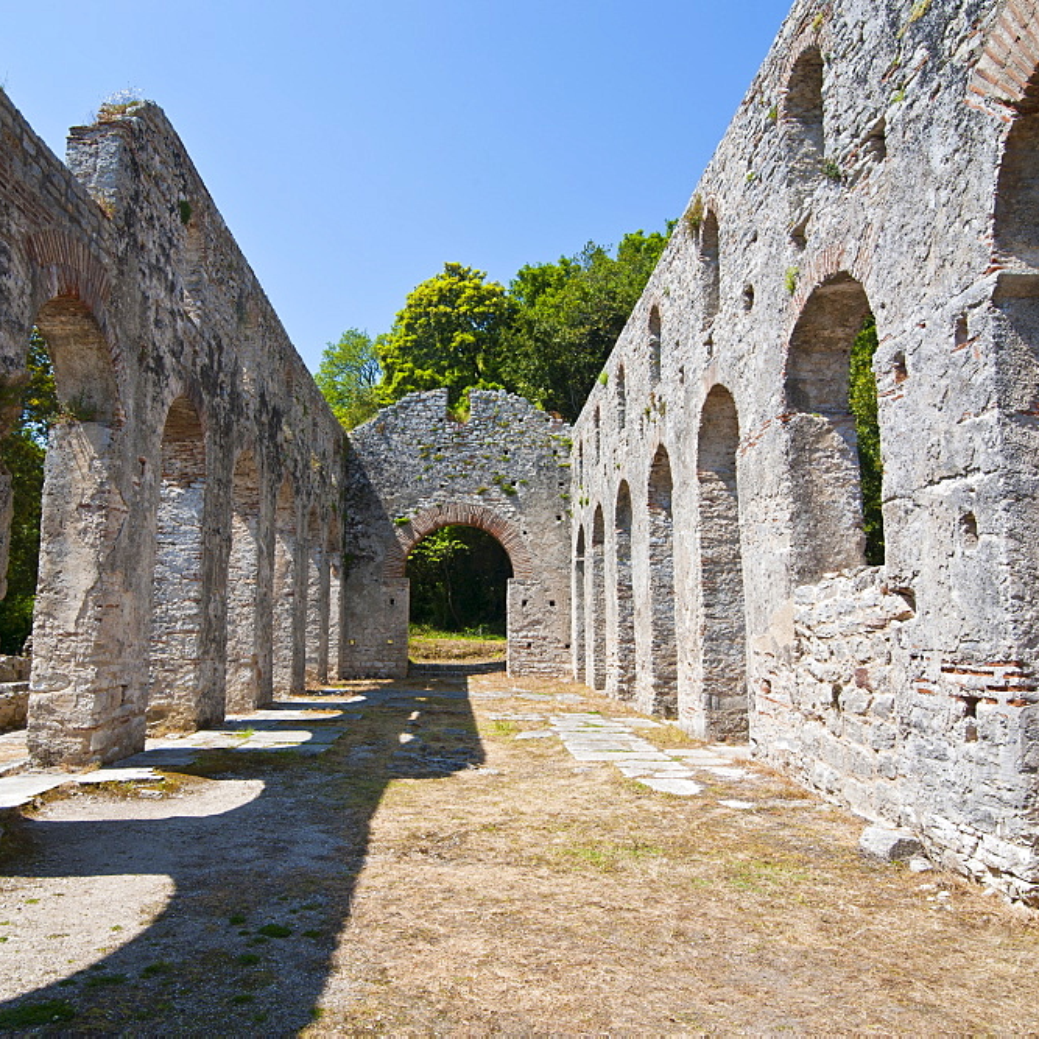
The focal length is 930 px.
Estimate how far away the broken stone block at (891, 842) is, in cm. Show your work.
Endpoints: (857, 841), (924, 850)
Real size ≈ 36.4 cm
Apparent size = √((924 − 857)² + (850 − 841)²) = 68 px
Depth = focal length × real size ÷ apparent size = 930 × 36.4 ÷ 68 = 497.8 cm
